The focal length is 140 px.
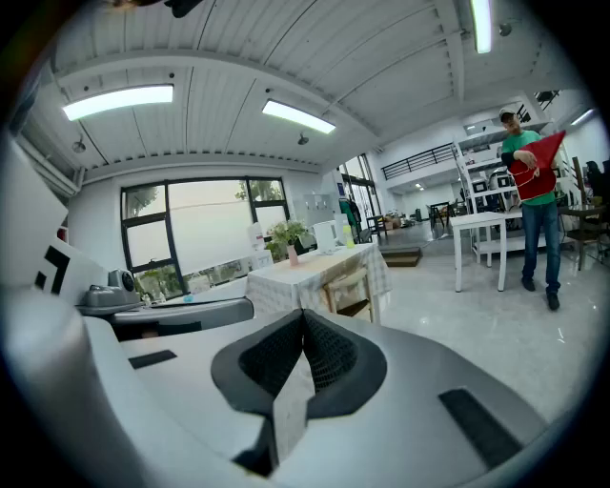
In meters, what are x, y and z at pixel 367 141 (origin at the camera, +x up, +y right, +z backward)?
(2.245, 1.399, -2.714)

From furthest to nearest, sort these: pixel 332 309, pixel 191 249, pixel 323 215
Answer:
1. pixel 323 215
2. pixel 191 249
3. pixel 332 309

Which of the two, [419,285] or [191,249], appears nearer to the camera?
[419,285]

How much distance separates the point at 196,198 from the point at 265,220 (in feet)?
4.983

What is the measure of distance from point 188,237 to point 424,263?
4296 millimetres

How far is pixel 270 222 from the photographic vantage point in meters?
3.270

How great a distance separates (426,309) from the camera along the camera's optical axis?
109.2 centimetres

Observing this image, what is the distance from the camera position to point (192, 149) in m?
1.850

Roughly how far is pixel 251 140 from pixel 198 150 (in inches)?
38.10

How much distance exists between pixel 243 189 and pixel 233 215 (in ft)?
2.145

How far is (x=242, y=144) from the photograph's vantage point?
2.254 metres

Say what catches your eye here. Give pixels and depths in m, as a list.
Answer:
- chair (350, 291): 0.838 m

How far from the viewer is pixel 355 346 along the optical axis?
0.194 feet

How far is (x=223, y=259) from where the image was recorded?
264.0 cm

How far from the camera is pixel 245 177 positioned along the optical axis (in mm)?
2973

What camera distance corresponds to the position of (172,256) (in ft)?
6.538

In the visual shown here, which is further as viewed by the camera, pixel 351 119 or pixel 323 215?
pixel 323 215

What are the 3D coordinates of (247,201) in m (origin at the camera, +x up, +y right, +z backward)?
(0.879, -1.287, -3.009)
